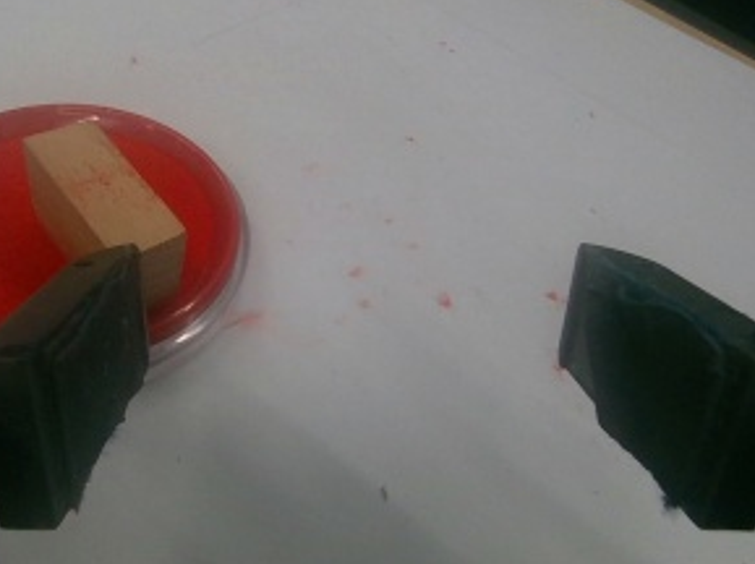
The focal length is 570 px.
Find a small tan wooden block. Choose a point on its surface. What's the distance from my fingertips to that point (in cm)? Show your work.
Where the fingertips would meet: at (354, 293), depth ~ 11.2 cm
Small tan wooden block: at (100, 212), depth ~ 10.6 cm
Forward = object depth - fingertip depth = 10.6 - 11.2 = -0.6 cm
Right of the fingertips ~ -4.8 cm
Down from the fingertips ~ -1.5 cm
Total distance = sqrt(forward**2 + right**2 + down**2) = sqrt((-0.6)**2 + (-4.8)**2 + (-1.5)**2) = 5.1 cm
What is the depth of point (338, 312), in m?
0.153
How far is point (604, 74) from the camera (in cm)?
29.3
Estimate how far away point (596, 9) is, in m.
0.347
